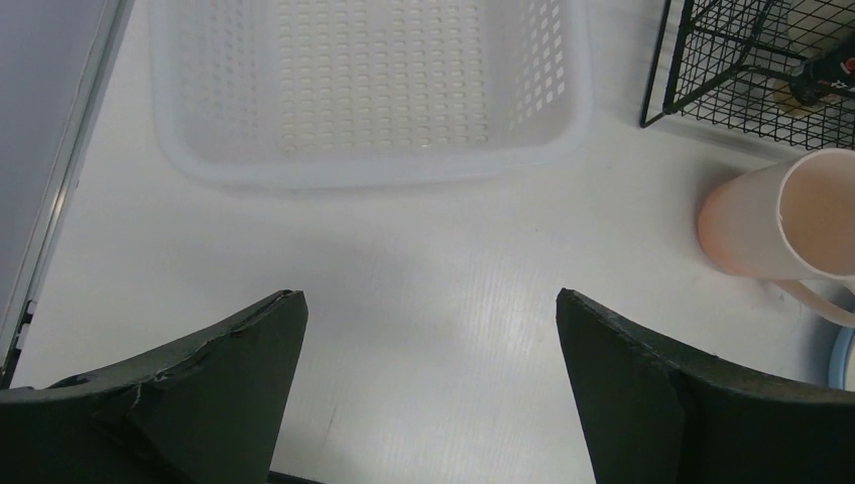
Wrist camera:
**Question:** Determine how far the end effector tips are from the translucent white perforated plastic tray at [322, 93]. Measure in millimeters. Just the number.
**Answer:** 280

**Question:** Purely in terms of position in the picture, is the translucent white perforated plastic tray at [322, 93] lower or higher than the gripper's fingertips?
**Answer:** higher

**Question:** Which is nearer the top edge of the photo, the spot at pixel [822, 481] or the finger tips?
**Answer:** the finger tips

